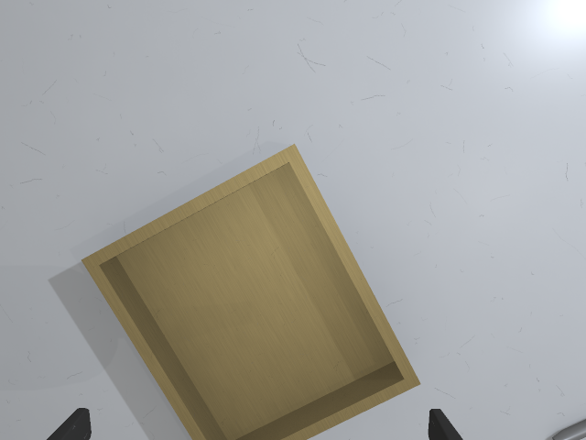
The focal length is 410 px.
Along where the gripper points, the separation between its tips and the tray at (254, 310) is one hundred one millimetres.
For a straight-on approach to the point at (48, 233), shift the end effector one hundred twenty-two millimetres left and thirty-four millimetres up.
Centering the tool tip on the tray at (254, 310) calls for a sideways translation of eleven millimetres left.
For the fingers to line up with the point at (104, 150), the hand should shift eighty-nine millimetres left.
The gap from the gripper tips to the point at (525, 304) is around one hundred seventy-three millimetres.
